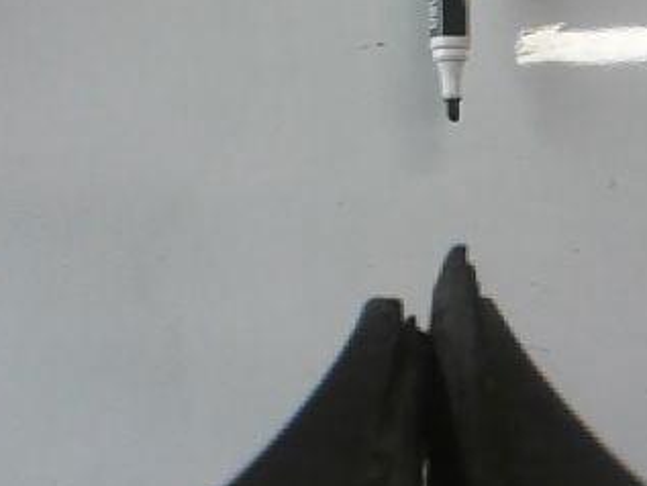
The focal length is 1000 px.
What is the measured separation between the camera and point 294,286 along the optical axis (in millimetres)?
395

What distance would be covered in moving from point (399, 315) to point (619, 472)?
0.138ft

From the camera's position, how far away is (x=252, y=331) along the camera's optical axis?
39.9cm

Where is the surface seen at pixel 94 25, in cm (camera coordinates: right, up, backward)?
(-8.8, 8.4, -39.3)

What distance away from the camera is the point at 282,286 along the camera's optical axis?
1.298 feet

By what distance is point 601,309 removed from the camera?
0.381 metres

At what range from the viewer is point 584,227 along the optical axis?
37.8cm

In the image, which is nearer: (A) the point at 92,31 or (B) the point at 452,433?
(B) the point at 452,433

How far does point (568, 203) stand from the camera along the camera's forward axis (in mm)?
378

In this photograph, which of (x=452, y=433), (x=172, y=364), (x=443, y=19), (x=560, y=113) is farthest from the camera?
(x=172, y=364)

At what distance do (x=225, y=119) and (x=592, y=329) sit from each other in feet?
0.536

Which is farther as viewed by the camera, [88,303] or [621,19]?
[88,303]

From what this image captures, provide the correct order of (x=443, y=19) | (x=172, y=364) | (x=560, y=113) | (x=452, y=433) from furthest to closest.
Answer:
1. (x=172, y=364)
2. (x=560, y=113)
3. (x=443, y=19)
4. (x=452, y=433)

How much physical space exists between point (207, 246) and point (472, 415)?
1.010 ft

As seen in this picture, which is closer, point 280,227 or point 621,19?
point 621,19

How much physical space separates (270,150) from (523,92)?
100 mm

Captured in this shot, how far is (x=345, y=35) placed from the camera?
38.1 cm

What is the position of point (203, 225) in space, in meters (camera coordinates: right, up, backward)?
(-0.046, 0.007, -0.397)

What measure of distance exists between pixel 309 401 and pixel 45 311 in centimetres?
32.6

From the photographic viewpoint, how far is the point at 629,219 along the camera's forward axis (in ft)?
1.231

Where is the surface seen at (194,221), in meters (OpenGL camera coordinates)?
(-0.049, 0.009, -0.397)

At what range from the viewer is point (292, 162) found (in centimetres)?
38.9

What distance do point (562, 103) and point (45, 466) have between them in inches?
9.61
